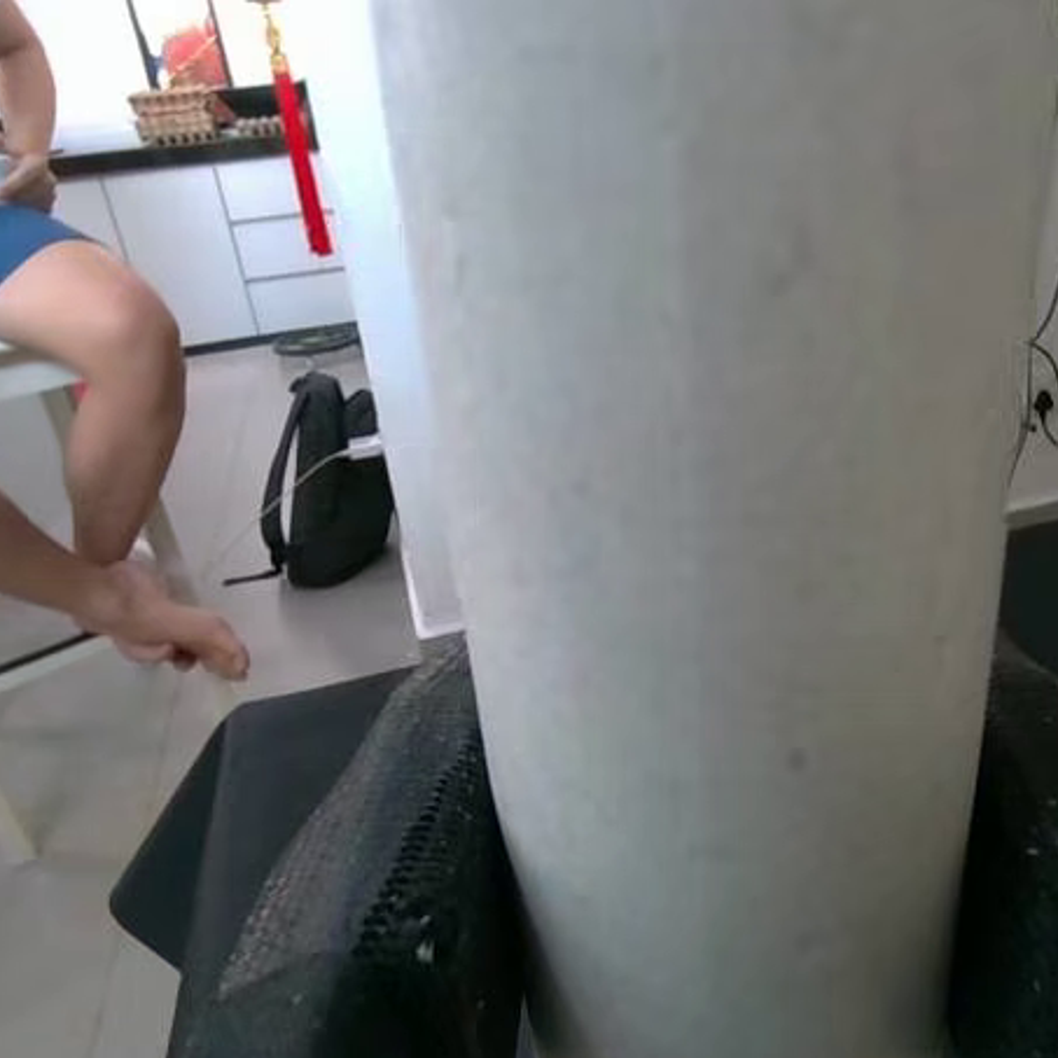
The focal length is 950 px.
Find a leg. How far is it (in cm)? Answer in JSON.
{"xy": [743, 468], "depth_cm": 5.1}
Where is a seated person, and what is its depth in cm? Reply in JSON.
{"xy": [45, 304], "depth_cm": 95.6}
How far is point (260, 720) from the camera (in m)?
0.395
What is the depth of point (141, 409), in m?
1.004
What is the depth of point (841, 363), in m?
0.052
